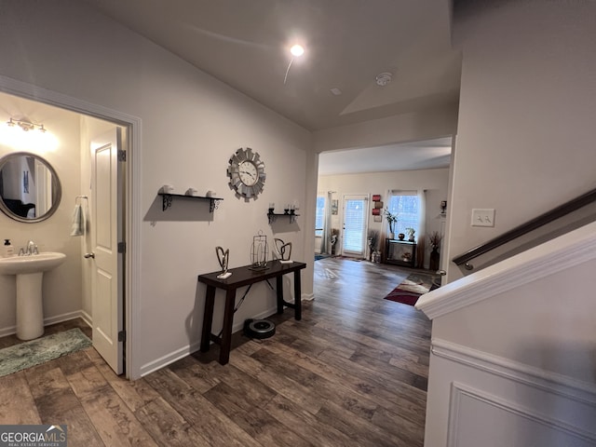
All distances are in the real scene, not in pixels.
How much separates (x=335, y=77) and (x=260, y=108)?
978 millimetres

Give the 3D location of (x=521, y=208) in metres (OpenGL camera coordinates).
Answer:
(1.56, 0.11, -1.65)

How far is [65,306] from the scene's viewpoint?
113 inches

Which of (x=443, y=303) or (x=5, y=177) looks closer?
(x=443, y=303)

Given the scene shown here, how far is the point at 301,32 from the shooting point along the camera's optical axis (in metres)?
1.77

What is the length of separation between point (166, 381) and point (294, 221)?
235 cm

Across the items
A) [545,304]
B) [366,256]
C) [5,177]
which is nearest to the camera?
[545,304]

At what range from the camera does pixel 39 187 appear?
2.63 m

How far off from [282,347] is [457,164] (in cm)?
234

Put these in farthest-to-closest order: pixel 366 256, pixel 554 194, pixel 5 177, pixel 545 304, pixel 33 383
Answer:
pixel 366 256, pixel 5 177, pixel 33 383, pixel 554 194, pixel 545 304

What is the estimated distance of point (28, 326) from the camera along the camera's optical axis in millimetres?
2396

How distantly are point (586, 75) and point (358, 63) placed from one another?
4.91 feet

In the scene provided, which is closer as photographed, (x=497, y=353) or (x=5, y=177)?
(x=497, y=353)

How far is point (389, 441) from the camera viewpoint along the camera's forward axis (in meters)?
1.48

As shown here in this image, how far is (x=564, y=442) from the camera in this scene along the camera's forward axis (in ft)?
2.37

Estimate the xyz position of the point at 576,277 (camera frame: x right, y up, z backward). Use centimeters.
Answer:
(81, -16, -69)

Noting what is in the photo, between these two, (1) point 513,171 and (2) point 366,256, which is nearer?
(1) point 513,171

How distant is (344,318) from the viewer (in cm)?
319

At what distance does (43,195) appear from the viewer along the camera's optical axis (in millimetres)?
2656

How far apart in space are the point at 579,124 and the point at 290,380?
272cm

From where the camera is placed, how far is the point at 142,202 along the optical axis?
189cm

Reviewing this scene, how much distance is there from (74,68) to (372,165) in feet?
18.9

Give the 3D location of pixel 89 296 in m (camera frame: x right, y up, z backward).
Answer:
(-2.53, -0.89, -2.87)
